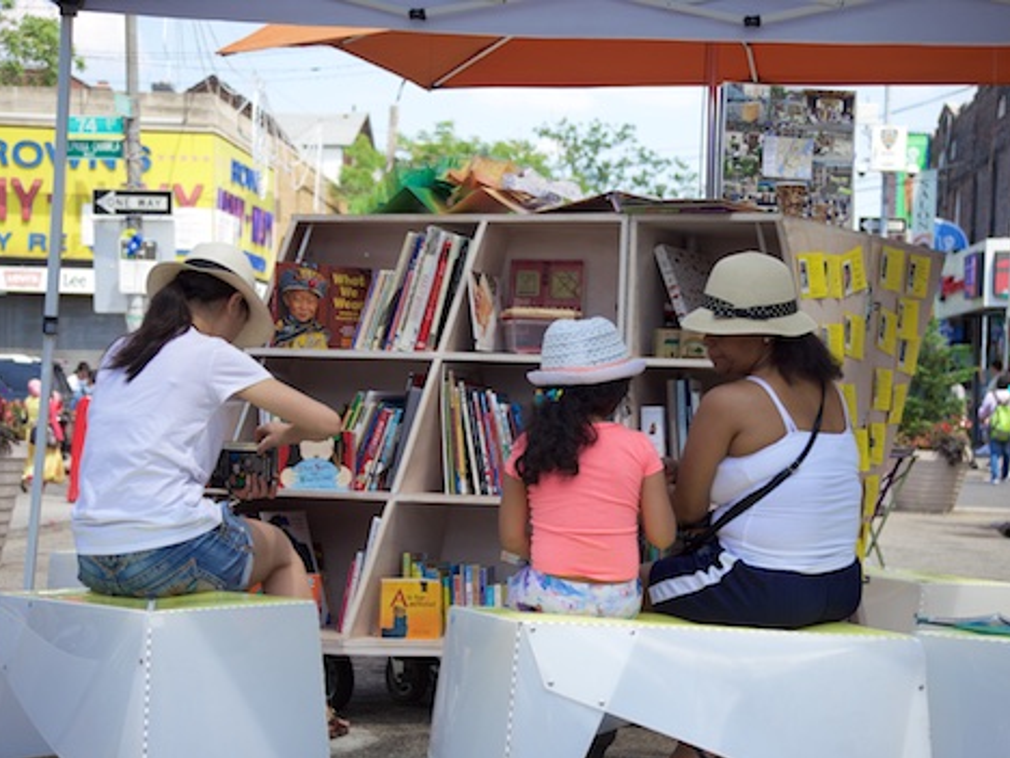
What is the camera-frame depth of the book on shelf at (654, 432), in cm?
677.3
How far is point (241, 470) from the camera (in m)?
6.117
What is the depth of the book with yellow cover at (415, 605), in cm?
663.7
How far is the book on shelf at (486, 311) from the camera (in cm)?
701.2
